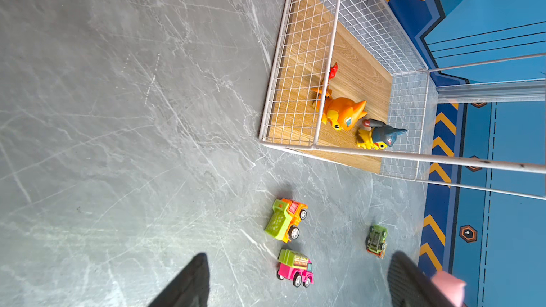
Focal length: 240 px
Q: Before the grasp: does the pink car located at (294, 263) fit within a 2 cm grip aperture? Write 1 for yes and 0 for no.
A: 0
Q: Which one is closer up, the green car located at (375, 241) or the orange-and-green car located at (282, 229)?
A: orange-and-green car
